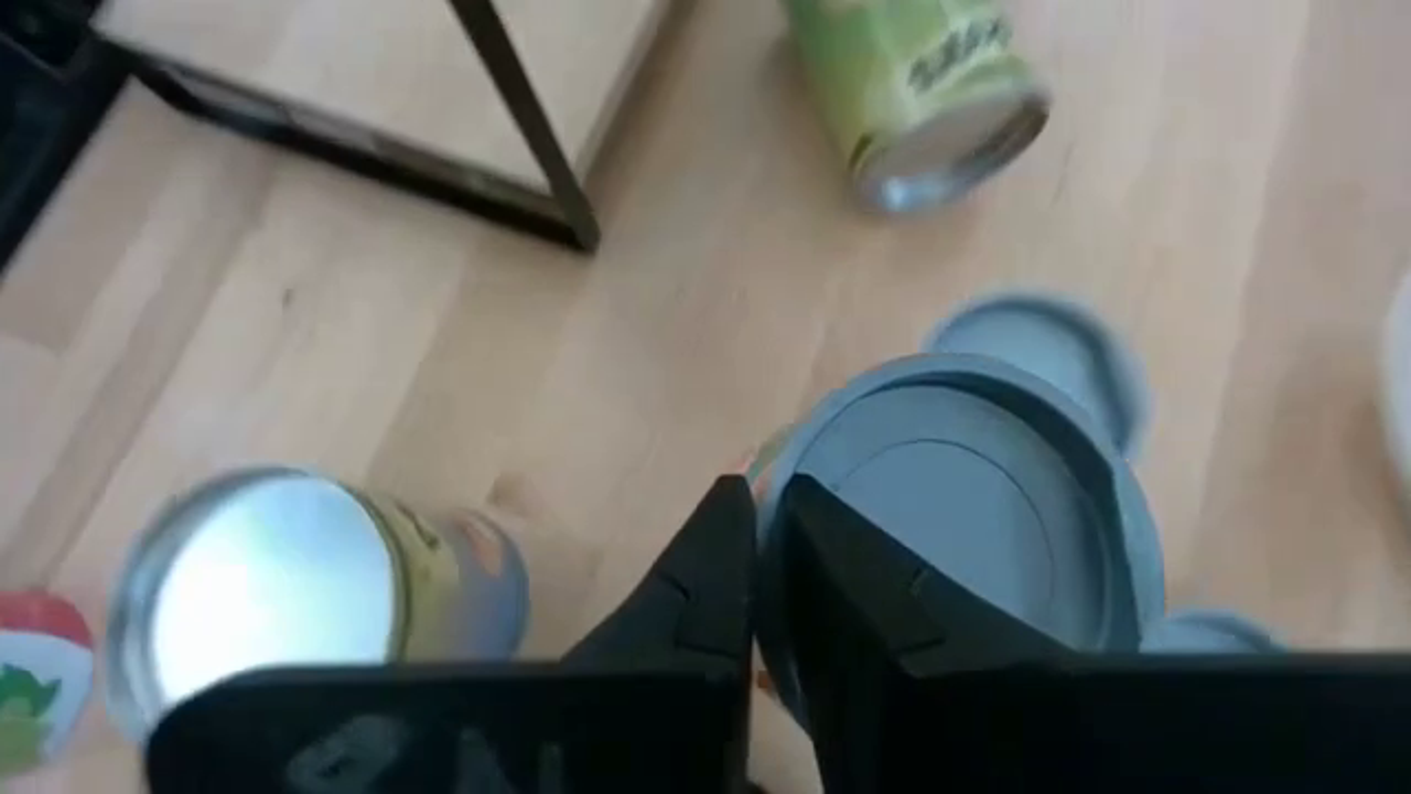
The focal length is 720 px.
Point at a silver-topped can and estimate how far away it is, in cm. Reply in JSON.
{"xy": [292, 572], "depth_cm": 16.0}
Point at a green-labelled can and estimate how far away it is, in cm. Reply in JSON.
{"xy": [933, 98], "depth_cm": 22.1}
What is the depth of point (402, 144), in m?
0.249
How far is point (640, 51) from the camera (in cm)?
25.3
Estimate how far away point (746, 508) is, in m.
0.092
